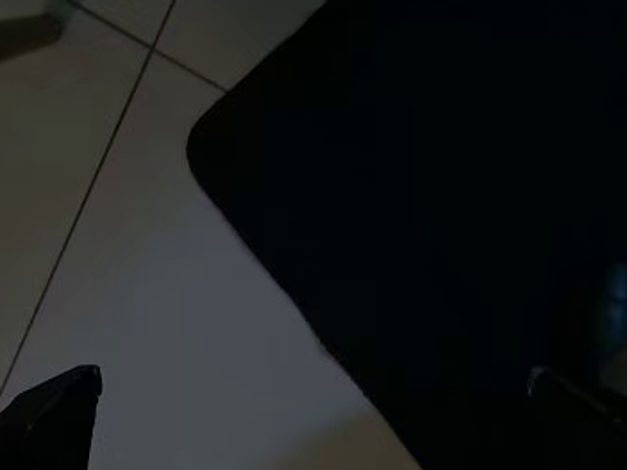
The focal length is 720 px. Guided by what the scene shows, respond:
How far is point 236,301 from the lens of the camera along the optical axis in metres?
0.71

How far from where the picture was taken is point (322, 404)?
713mm

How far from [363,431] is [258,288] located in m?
0.18

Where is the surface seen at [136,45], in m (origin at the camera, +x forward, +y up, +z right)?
(0.687, 0.177, -0.167)

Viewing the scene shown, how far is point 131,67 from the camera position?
69.3cm

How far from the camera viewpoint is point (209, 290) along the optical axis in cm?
71.7

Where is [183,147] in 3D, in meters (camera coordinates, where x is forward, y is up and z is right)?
(0.694, 0.083, -0.126)

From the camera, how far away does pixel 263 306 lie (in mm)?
706

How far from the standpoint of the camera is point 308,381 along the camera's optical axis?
711 mm

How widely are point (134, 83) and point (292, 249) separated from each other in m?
0.22

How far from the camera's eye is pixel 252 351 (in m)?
0.72

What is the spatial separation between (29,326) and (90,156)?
207 mm

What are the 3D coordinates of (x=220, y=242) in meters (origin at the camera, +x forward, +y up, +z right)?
(0.704, -0.008, -0.092)

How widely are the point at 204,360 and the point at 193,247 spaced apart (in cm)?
11.9

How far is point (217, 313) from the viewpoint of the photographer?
0.72 meters

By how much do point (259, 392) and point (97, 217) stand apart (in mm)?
245

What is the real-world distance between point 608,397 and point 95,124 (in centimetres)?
67.9

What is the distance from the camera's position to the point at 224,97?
676mm
